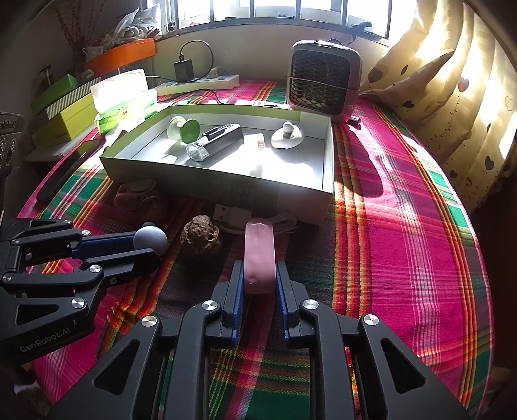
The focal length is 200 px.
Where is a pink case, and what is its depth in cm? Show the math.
Pixel: (259, 258)
Edges: (244, 256), (275, 256)
Apparent size = 275 − 244 = 31 px
True size ≈ 1.8 cm
Distance from the camera = focal length × true size ÷ apparent size = 200 × 1.8 ÷ 31 = 11.6 cm
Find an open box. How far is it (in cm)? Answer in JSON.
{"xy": [226, 187], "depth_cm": 14.5}
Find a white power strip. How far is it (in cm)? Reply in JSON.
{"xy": [197, 83], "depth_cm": 41.3}
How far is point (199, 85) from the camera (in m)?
0.417
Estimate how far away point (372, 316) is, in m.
0.065
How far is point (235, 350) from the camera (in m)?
0.096
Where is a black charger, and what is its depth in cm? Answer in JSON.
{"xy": [183, 70], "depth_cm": 40.4}
